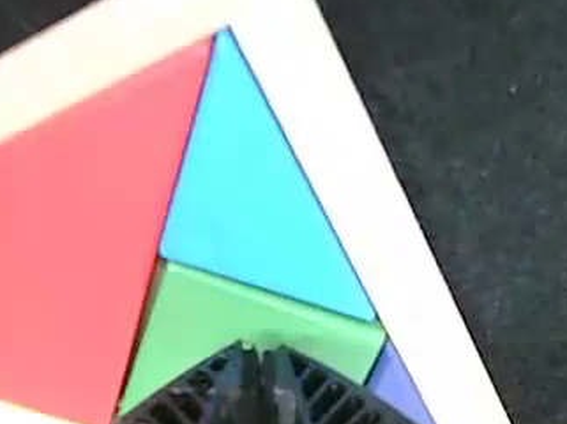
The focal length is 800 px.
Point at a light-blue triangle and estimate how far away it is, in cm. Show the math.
Location: (246, 219)
Endpoints: (161, 245), (302, 172)
Apparent size = √((302 − 161)² + (245 − 172)²) = 159 px
True size ≈ 2.6 cm
Depth = focal length × true size / apparent size = 800 × 2.6 / 159 = 13.1 cm
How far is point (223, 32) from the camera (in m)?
0.113
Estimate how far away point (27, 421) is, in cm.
14.7
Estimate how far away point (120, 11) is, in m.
0.112
